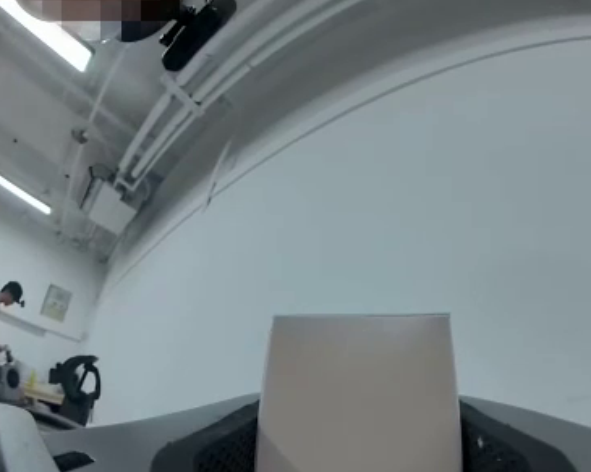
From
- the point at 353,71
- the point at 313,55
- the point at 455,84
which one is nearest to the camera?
the point at 455,84

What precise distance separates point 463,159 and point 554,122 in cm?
25.1

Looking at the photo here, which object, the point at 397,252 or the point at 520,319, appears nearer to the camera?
the point at 520,319

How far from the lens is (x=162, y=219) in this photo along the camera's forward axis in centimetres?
238.7

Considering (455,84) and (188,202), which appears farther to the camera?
(188,202)

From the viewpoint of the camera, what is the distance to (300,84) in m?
1.665

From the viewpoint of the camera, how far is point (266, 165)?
3.797ft

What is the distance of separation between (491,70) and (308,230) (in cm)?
78.8

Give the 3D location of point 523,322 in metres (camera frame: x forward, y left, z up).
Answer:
(0.249, -0.337, -0.121)

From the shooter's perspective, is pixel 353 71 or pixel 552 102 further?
pixel 353 71

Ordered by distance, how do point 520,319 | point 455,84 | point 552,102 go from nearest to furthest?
point 520,319 → point 552,102 → point 455,84

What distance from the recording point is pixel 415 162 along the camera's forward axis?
568 mm

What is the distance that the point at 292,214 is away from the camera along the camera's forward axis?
0.808 meters

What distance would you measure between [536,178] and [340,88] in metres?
1.134

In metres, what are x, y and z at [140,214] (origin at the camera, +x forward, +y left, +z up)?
(3.266, 2.137, 0.345)

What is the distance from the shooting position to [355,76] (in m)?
1.207

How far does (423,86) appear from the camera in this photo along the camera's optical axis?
28.63 inches

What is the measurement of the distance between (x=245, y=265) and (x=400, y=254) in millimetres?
547

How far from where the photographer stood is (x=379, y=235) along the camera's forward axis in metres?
0.529

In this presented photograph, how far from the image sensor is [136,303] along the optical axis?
1.712 metres

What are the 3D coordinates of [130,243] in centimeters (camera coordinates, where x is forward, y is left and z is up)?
(333.6, 236.1, -3.8)

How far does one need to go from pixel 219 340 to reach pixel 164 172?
9.323 ft

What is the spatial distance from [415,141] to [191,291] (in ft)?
3.413
